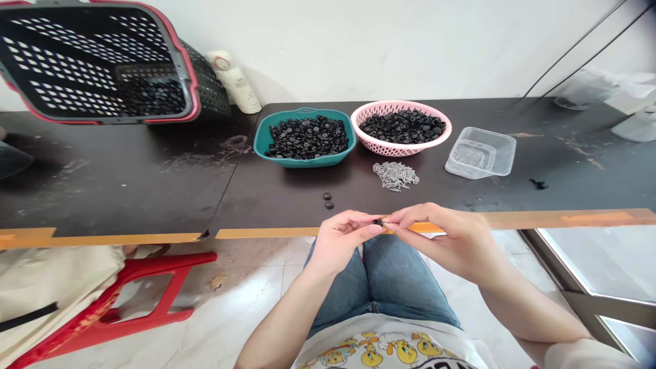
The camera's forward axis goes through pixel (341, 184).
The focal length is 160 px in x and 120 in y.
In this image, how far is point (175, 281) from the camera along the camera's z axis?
0.75m

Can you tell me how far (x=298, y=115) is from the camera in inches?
16.25

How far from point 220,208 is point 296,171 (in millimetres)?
194

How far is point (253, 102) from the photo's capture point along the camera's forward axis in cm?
50.8

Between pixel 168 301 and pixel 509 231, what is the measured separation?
1966 mm

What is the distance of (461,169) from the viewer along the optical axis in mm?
391

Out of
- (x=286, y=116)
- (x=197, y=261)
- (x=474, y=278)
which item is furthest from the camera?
(x=197, y=261)

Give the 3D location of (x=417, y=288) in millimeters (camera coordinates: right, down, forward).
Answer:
(176, 318, 375)

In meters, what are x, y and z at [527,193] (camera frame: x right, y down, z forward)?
(0.419, 0.025, 0.367)

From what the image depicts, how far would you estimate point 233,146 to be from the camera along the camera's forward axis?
44.8cm

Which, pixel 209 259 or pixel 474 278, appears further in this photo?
pixel 209 259

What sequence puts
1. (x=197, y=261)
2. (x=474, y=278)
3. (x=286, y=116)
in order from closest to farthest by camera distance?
(x=474, y=278)
(x=286, y=116)
(x=197, y=261)

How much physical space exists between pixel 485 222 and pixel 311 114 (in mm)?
440

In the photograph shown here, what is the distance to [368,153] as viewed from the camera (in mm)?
502

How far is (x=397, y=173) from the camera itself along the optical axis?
1.257 ft

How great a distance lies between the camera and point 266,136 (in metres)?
0.38

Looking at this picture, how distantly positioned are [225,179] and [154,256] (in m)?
0.94

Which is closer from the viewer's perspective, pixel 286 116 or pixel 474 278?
pixel 474 278

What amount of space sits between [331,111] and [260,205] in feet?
1.11

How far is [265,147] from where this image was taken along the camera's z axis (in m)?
0.36

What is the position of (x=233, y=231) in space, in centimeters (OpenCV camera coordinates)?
(-21.1, 11.9, 31.4)

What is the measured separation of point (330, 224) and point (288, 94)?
0.61 metres
